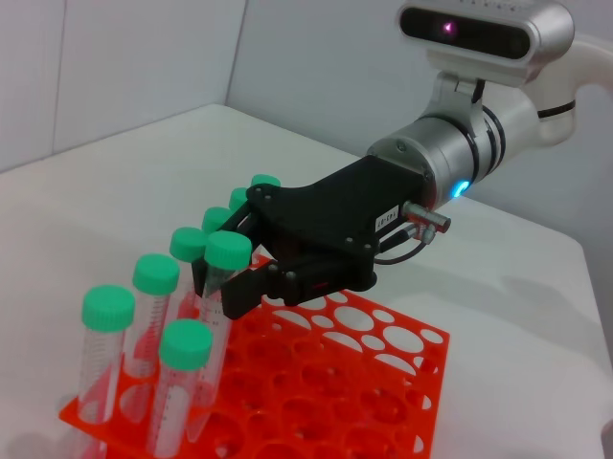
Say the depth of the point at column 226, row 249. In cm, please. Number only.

27.6

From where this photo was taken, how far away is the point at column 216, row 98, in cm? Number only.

89.0

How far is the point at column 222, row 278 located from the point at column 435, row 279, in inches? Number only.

14.5

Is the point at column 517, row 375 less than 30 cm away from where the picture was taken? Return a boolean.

false

